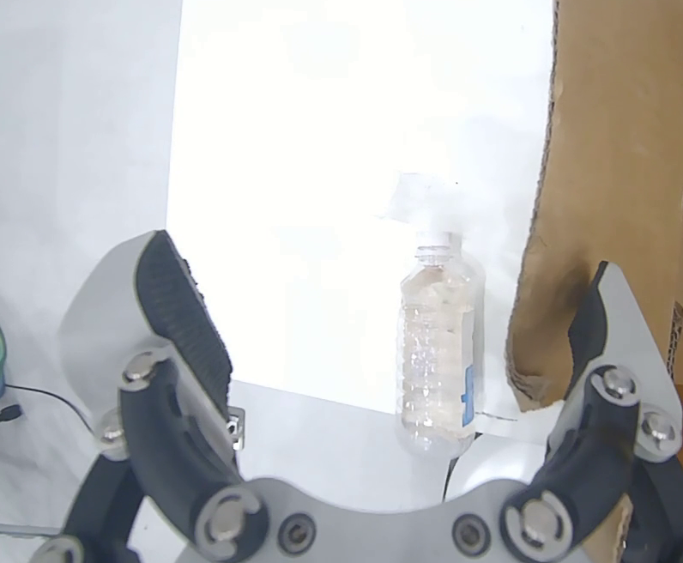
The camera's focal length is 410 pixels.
### The spot at 49,517 vs the spot at 331,238, which is nearer the lens?
The spot at 331,238 is nearer the lens.

### how far away is the spot at 10,509 from the camera in this shot
Give it in m.
1.6 m from the camera.

### i need the depth for the spot at 72,493
Give it in m.
I'd estimate 1.4 m.

### Which lies at a shorter distance from the camera: the spot at 261,295 or the spot at 18,202?
Pretty sure it's the spot at 261,295.

### For this image, determine the depth of the spot at 57,246. Give it in m.
Close to 1.3 m.

### If you measured straight from the spot at 72,493 to the spot at 10,509 with a ruler, what would you get, in m?
That's roughly 0.4 m.

### What's the 3D distance the spot at 57,246 to the spot at 49,517, in m?
Best guess: 0.9 m.

